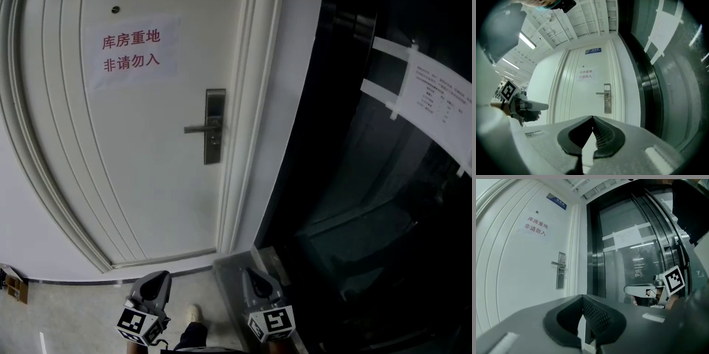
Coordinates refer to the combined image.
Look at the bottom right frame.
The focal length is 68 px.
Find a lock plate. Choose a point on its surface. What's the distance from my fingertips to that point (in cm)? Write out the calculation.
Where the fingertips would meet: pixel (587, 293), depth ≈ 11.0 cm
Lock plate: pixel (560, 270), depth ≈ 59.2 cm
Forward = object depth − fingertip depth = 59.2 − 11.0 = 48.2 cm
Right of the fingertips ≈ -21.0 cm
Down from the fingertips ≈ 3.2 cm
Distance = √(forward² + right² + down²) = √(48.2² + (-21.0)² + 3.2²) = 52.7 cm
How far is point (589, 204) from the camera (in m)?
1.156
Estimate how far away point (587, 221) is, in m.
1.054
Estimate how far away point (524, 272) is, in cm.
37.9
